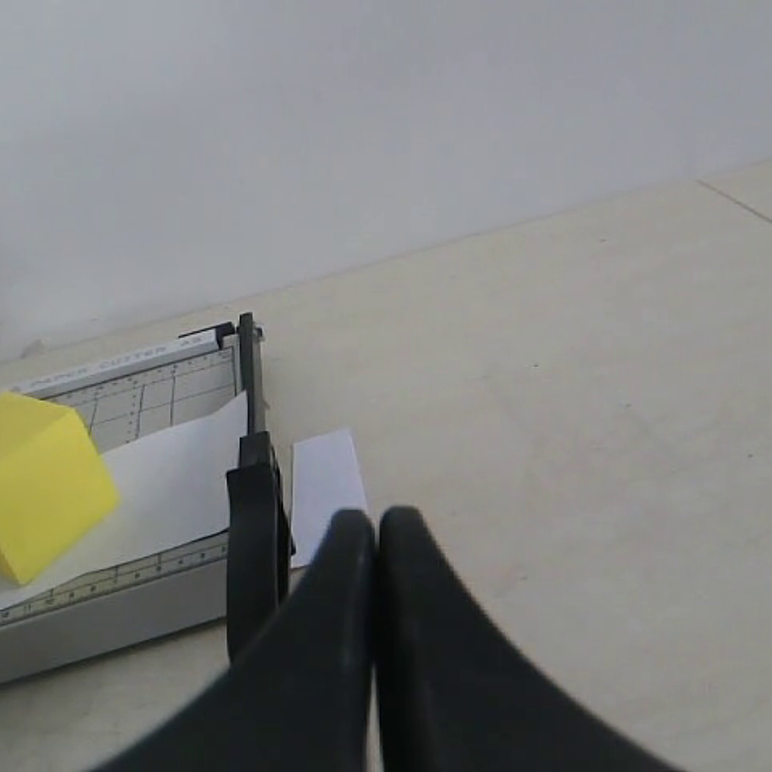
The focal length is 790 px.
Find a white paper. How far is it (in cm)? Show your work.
Pixel: (325, 465)
Endpoints: (293, 498), (365, 498)
Apparent span = 365 - 293 = 72 px
Actual span ≈ 4.2 cm
Distance = focal length * actual span / apparent span = 790 * 4.2 / 72 = 46.1 cm
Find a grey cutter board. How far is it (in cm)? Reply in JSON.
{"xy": [132, 394], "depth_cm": 50.6}
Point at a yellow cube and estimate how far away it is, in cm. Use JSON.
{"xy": [15, 481], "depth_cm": 36.2}
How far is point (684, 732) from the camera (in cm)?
28.8
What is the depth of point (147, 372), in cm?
52.6
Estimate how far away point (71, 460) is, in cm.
38.4
